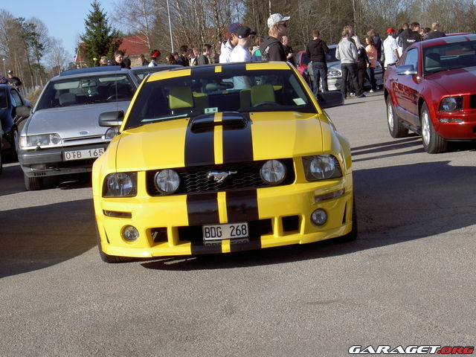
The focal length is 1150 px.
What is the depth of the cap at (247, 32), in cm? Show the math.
Edge pixels: (237, 33), (256, 33)
Actual size ≈ 24.2 cm
Size in pixels = 256 − 237 = 19 px
Distance = focal length × actual size ÷ size in pixels = 1150 × 24.2 ÷ 19 = 1464.7 cm
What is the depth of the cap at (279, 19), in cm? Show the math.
Edge pixels: (267, 25), (290, 16)
Actual size ≈ 28.7 cm
Size in pixels = √((290 − 267)² + (25 − 16)²) = 25 px
Distance = focal length × actual size ÷ size in pixels = 1150 × 28.7 ÷ 25 = 1320.2 cm
